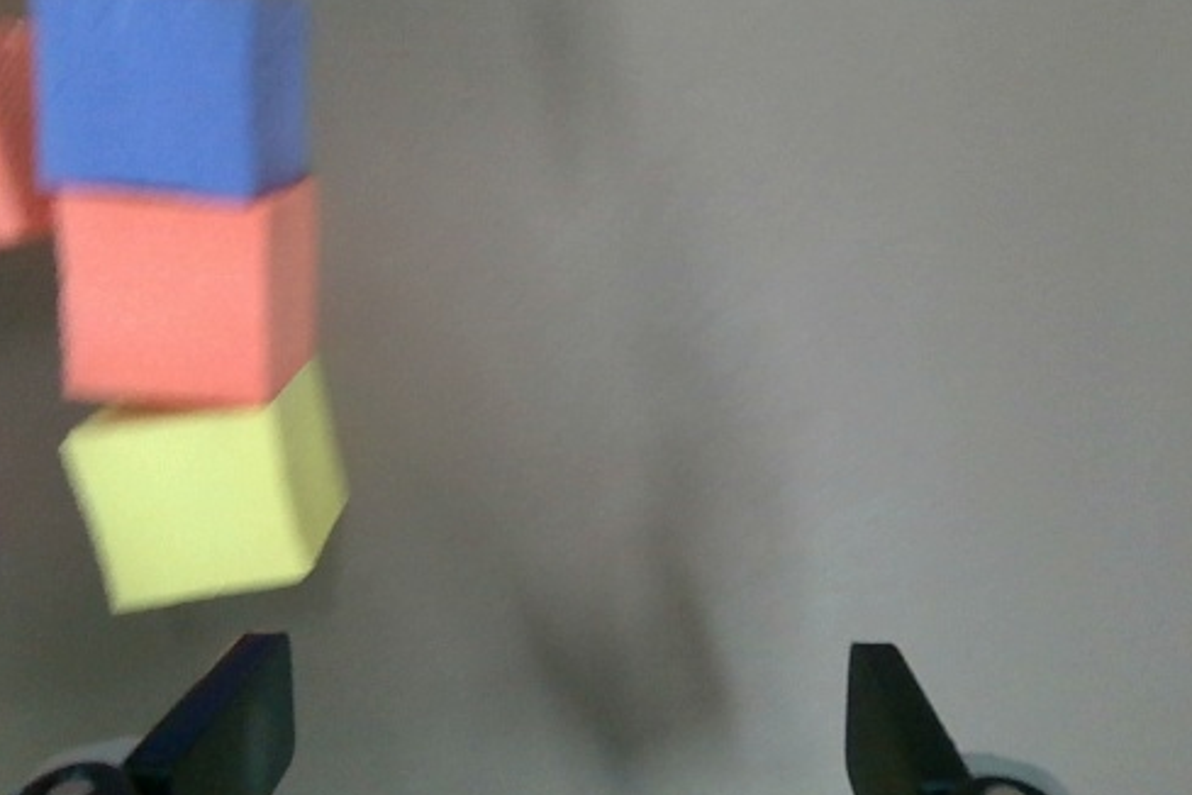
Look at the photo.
How far should the jaws open to grab the orange block at column 188, row 296? Measure in mm. -> 77
how wide the yellow foam cube is? Measure in mm. -> 85
Any idea how far the yellow foam cube at column 210, row 503 is from the orange block at column 188, row 296? Measure in mm. -> 66
